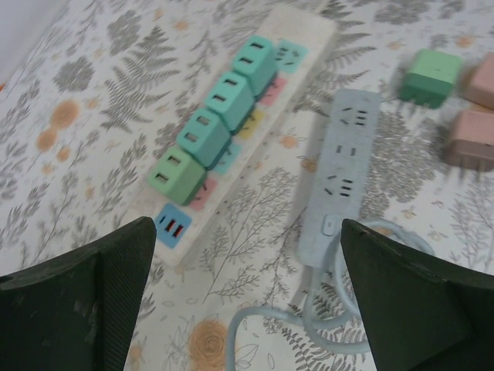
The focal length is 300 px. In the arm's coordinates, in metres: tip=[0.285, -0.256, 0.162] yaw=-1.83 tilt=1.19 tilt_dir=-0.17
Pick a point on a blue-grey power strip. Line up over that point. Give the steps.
Blue-grey power strip: pixel (336, 195)
Where the gripper would land: (282, 252)
Offset right in the image ≈ 0.053 m
Offset up in the image ≈ 0.046 m
Image right, in the arm's axes = (cos(yaw), sin(yaw)) = (cos(-1.83), sin(-1.83)) = (-0.256, -0.967)
Image up, in the arm's axes = (-sin(yaw), cos(yaw)) = (0.967, -0.256)
Move = offset right × image right + offset up × image up = 0.053 × (-0.256, -0.967) + 0.046 × (0.967, -0.256) = (0.031, -0.063) m
Target = tip + move = (0.285, -0.256) + (0.031, -0.063) = (0.316, -0.319) m
Distance to move = √(0.031² + (-0.063)²) = 0.070 m
Lined up to begin with (within 0.02 m)? 0.070 ≥ 0.02, so no
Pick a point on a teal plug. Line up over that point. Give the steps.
Teal plug: pixel (204, 137)
Where the gripper would land: (282, 252)
Offset right in the image ≈ -0.054 m
Offset up in the image ≈ 0.089 m
Image right, in the arm's axes = (cos(yaw), sin(yaw)) = (cos(-1.83), sin(-1.83)) = (-0.256, -0.967)
Image up, in the arm's axes = (-sin(yaw), cos(yaw)) = (0.967, -0.256)
Move = offset right × image right + offset up × image up = -0.054 × (-0.256, -0.967) + 0.089 × (0.967, -0.256) = (0.100, 0.029) m
Target = tip + move = (0.285, -0.256) + (0.100, 0.029) = (0.385, -0.227) m
Distance to move = √(0.100² + 0.029²) = 0.104 m
Lined up to begin with (within 0.02 m)? 0.104 ≥ 0.02, so no
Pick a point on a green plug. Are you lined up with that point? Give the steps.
Green plug: pixel (429, 83)
Where the gripper would land: (282, 252)
Offset right in the image ≈ 0.146 m
Offset up in the image ≈ 0.151 m
Image right, in the arm's axes = (cos(yaw), sin(yaw)) = (cos(-1.83), sin(-1.83)) = (-0.256, -0.967)
Image up, in the arm's axes = (-sin(yaw), cos(yaw)) = (0.967, -0.256)
Move = offset right × image right + offset up × image up = 0.146 × (-0.256, -0.967) + 0.151 × (0.967, -0.256) = (0.109, -0.180) m
Target = tip + move = (0.285, -0.256) + (0.109, -0.180) = (0.394, -0.436) m
Distance to move = √(0.109² + (-0.180)²) = 0.210 m
Lined up (within 0.02 m)? 0.210 ≥ 0.02, so no
